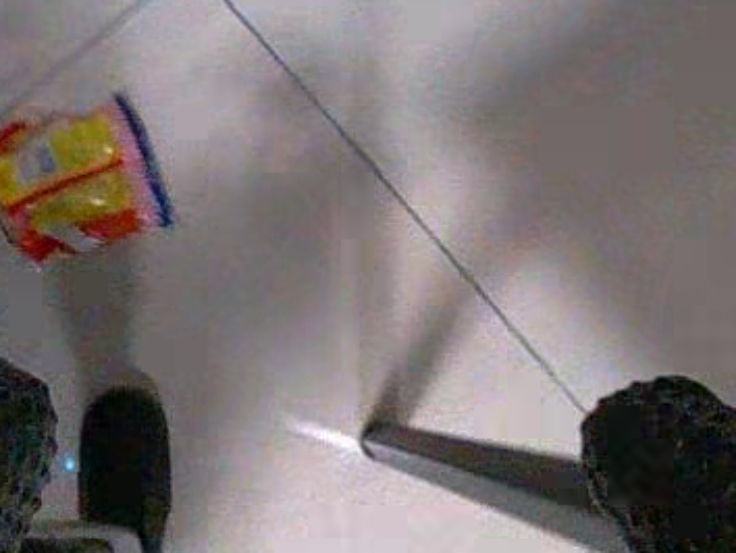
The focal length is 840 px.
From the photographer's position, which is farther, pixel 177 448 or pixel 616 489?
pixel 177 448

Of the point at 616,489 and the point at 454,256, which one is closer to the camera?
the point at 616,489

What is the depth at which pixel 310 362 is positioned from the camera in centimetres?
64.5

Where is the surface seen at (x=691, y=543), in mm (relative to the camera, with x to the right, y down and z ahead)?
(31, 26, 83)

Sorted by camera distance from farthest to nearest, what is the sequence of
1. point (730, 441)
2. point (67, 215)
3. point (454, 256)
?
point (454, 256) > point (67, 215) > point (730, 441)

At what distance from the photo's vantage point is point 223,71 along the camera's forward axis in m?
0.659

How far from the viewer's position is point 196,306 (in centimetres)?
63.7

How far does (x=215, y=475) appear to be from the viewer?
624 millimetres

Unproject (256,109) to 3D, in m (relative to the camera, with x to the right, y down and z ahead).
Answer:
(-0.087, -0.130, 0.659)

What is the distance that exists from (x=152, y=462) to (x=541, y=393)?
0.995 feet

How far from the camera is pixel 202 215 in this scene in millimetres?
645

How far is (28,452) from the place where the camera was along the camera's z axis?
0.297 feet

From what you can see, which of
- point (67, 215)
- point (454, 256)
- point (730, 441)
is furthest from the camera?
point (454, 256)

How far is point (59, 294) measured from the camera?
62.3 cm

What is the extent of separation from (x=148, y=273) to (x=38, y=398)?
0.554 m

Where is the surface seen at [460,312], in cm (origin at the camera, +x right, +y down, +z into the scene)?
(7.1, 2.9, 66.7)

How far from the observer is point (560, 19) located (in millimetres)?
704

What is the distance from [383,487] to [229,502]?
119mm

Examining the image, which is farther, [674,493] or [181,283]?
[181,283]

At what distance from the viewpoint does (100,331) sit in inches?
24.61

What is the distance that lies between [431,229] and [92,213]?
258mm

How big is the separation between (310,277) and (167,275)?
11.0 cm

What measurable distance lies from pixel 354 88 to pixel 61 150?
23.1cm
